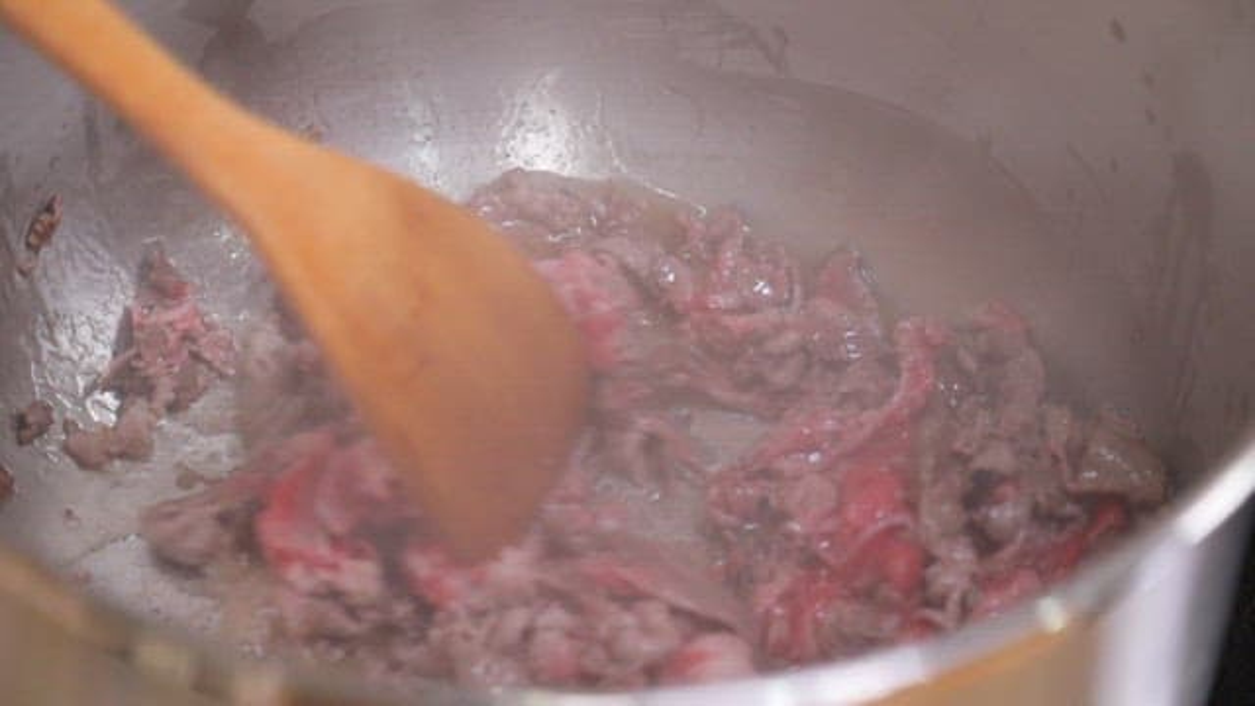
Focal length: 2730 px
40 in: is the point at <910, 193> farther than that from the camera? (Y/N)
N

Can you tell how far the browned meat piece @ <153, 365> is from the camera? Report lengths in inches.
20 in, roughly.

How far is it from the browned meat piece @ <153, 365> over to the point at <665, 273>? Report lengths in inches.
Around 4 in.

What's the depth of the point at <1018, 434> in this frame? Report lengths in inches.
Around 19 in.

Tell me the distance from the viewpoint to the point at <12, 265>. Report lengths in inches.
The point at <12, 265> sits about 20 in away.

